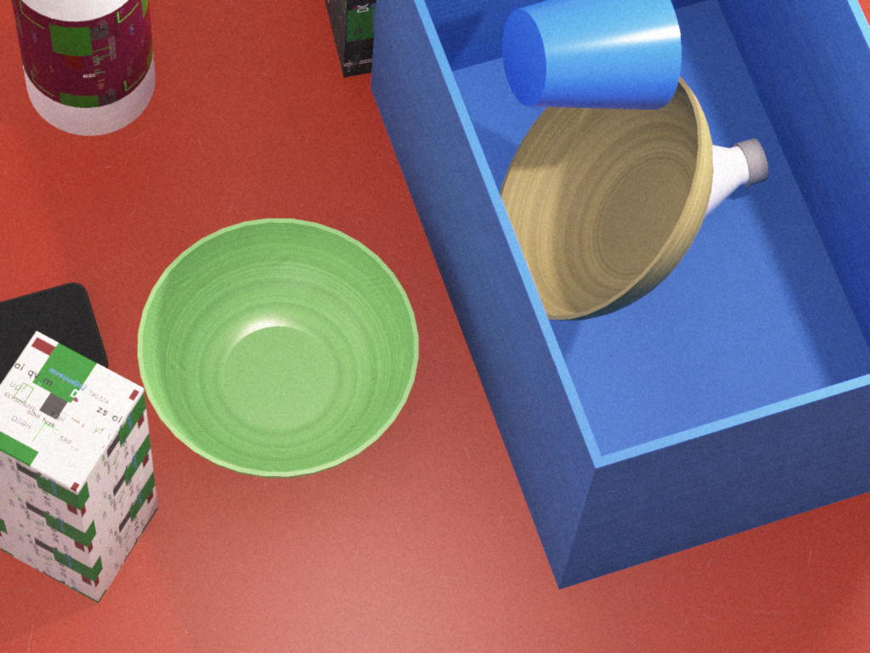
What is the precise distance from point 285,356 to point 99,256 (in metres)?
0.14

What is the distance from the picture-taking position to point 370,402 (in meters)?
1.78

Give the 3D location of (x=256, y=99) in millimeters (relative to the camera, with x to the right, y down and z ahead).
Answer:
(-123, -156, 1883)

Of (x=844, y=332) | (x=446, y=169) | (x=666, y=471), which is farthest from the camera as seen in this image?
(x=844, y=332)

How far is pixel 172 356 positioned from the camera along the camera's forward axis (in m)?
1.78

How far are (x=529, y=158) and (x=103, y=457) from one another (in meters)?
0.38

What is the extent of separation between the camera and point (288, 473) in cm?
171.4

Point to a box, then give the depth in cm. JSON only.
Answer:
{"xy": [73, 467], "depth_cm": 155.1}

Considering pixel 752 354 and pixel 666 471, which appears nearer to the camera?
pixel 666 471

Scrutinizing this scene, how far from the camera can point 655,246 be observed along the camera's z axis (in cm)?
172.9

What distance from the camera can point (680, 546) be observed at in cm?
175.8

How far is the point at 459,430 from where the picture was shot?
1.79 m

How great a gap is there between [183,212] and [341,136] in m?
0.12

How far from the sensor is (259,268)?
1.81m

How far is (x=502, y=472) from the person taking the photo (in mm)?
1783

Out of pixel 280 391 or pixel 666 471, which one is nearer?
pixel 666 471

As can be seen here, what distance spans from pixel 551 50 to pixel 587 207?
0.17m

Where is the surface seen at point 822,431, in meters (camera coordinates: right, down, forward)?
(0.231, 0.062, 1.635)
